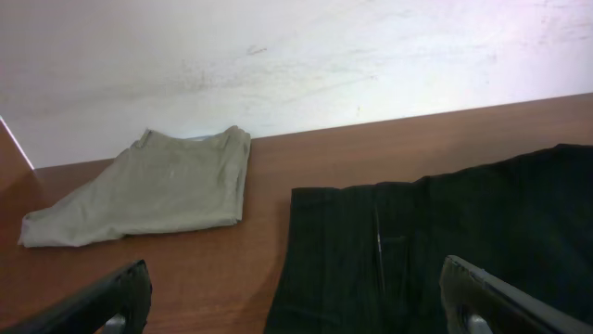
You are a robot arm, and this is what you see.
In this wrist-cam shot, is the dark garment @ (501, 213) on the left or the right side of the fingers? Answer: right
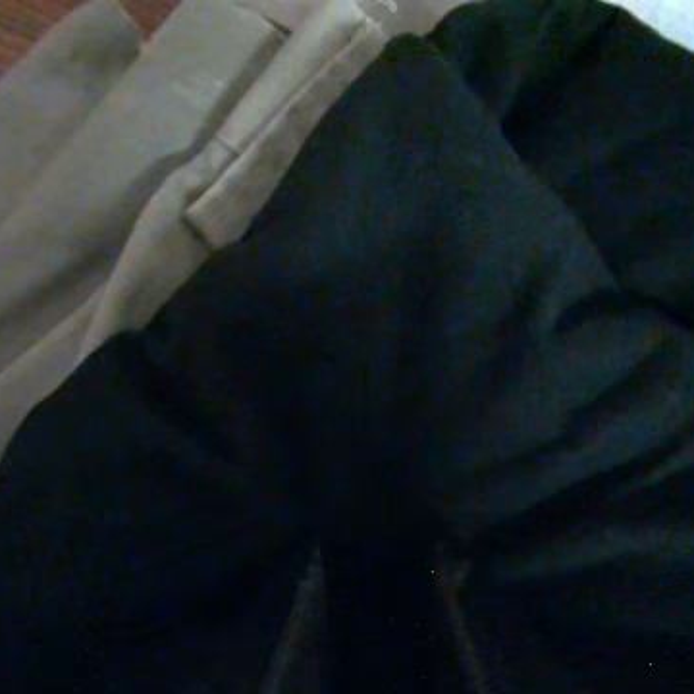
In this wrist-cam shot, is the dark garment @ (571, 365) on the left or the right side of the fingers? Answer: right
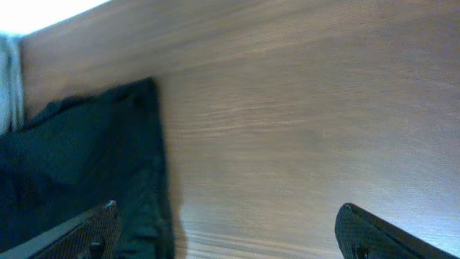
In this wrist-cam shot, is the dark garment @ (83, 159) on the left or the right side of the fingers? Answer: left
